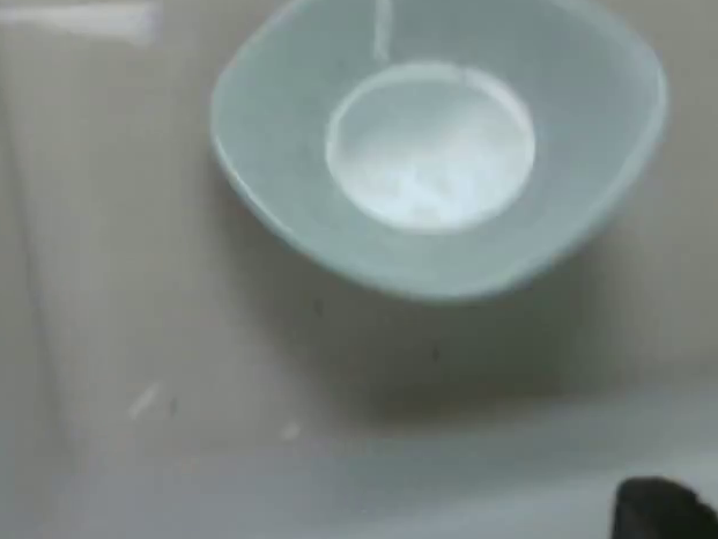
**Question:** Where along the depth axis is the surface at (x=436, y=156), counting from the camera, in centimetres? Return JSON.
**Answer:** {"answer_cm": 33}

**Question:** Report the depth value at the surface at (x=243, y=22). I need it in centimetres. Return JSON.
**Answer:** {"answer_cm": 34}

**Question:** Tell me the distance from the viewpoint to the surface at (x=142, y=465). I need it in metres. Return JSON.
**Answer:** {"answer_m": 0.30}

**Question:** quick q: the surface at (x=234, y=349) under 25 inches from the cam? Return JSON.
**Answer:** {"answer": true}

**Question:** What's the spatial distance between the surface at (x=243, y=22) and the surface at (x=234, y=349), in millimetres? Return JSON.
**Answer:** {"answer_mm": 106}

